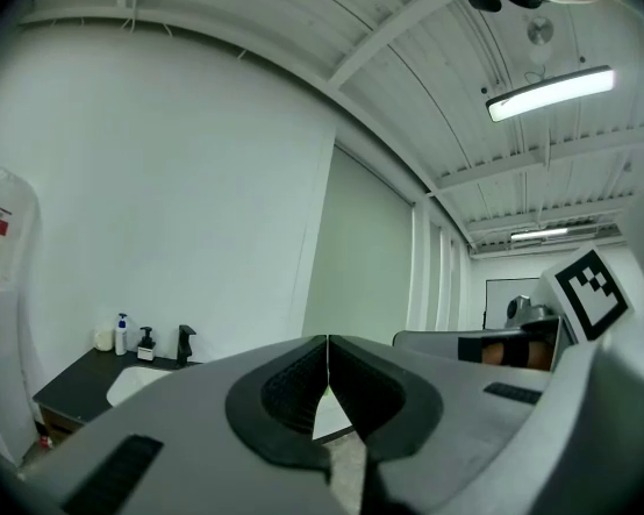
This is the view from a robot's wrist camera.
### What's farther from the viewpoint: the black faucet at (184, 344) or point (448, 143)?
It would be point (448, 143).

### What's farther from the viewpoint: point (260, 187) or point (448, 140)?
It would be point (448, 140).

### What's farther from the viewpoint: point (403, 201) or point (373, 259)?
It would be point (403, 201).

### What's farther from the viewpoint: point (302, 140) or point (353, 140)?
It would be point (353, 140).

